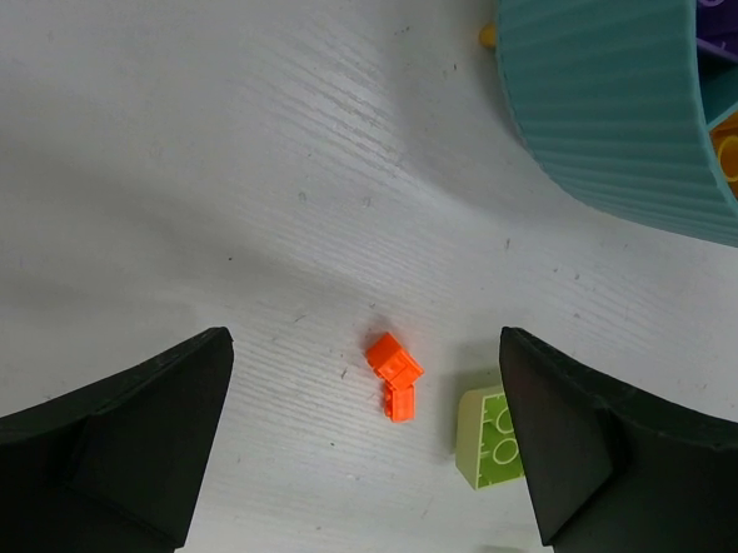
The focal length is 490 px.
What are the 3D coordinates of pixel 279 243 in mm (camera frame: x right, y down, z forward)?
(-32, -12, 178)

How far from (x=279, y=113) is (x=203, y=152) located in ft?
0.09

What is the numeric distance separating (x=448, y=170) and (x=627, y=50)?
0.274ft

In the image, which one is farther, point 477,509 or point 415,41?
point 477,509

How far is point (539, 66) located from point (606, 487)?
0.391ft

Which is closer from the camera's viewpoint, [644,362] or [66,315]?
[66,315]

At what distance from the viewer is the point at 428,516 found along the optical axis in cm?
23.7

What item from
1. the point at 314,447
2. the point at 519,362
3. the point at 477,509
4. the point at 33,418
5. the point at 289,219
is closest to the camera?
the point at 33,418

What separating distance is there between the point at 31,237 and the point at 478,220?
157 millimetres

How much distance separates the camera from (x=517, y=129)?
176 millimetres

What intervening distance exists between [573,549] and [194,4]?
0.17 metres

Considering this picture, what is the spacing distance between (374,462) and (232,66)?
168 millimetres

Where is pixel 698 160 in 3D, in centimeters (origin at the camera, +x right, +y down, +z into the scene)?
(7.6, -2.7, 11.1)

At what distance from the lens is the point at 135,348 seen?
0.564 ft

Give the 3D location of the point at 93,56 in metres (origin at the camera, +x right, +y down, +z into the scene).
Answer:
(-0.081, -0.064, 0.146)

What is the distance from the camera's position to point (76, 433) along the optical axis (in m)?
0.08

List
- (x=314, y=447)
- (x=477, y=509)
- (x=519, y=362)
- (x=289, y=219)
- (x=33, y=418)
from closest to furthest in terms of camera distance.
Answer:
(x=33, y=418) < (x=519, y=362) < (x=289, y=219) < (x=314, y=447) < (x=477, y=509)

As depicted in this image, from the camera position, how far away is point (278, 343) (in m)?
0.19

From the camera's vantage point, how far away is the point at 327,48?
0.541 ft

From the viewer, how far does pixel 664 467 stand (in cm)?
6.1

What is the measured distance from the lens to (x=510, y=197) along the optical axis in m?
0.20

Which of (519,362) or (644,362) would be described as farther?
(644,362)

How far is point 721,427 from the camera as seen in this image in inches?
2.80
